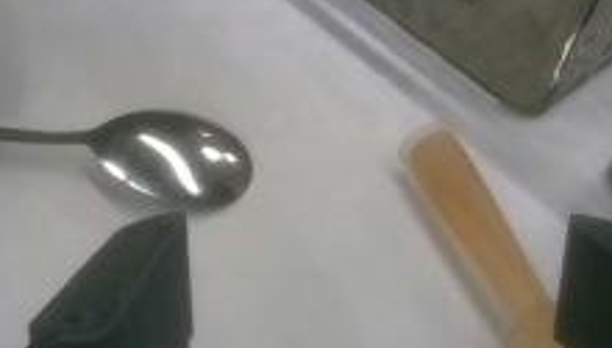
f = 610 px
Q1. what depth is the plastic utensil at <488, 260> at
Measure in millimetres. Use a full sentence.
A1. The plastic utensil at <488, 260> has a depth from the camera of 172 mm.

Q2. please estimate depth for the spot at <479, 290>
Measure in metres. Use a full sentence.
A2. The spot at <479, 290> sits 0.178 m from the camera.

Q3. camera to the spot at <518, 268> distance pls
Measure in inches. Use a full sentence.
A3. From the lens, the spot at <518, 268> is about 6.6 in away.

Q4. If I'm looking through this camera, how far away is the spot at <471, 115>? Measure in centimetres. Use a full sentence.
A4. In camera coordinates, the spot at <471, 115> has a depth of 22.3 cm.

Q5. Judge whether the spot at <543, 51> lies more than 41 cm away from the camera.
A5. Nope

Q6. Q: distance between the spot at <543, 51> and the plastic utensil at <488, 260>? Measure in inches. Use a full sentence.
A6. The vector from the spot at <543, 51> to the plastic utensil at <488, 260> has a length of 3.0 in.

